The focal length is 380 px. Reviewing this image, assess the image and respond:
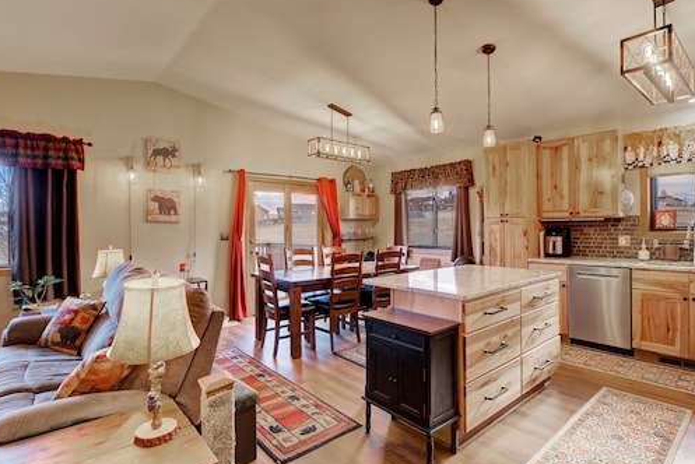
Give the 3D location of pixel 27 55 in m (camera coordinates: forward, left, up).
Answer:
(3.75, 2.94, 1.61)

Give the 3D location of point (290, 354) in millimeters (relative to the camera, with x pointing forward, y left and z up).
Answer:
(3902, 589, -1279)

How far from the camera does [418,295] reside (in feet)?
7.93

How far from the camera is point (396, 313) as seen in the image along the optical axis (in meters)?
2.41

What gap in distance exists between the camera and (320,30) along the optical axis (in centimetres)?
334

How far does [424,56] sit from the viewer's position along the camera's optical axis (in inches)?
139

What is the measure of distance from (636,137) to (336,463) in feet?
14.3

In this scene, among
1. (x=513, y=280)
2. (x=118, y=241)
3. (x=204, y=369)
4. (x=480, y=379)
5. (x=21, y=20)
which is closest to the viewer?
(x=204, y=369)

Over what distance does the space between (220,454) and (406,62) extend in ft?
11.3

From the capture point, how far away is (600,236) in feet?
14.0

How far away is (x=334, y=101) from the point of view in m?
4.70

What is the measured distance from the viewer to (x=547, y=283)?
9.20 ft

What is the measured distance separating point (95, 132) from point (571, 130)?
550cm

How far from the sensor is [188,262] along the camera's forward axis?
17.0 ft

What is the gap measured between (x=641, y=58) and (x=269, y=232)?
4841mm

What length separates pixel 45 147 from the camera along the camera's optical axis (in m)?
4.16

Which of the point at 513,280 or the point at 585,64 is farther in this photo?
the point at 585,64

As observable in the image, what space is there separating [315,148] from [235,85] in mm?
1396

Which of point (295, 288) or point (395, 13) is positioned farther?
point (295, 288)

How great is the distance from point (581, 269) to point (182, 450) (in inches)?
156

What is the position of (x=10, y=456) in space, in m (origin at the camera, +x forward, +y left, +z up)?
(1.23, 1.08, -0.73)

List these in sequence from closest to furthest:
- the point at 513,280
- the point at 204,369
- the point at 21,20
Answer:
the point at 204,369, the point at 513,280, the point at 21,20

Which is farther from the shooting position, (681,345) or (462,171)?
(462,171)
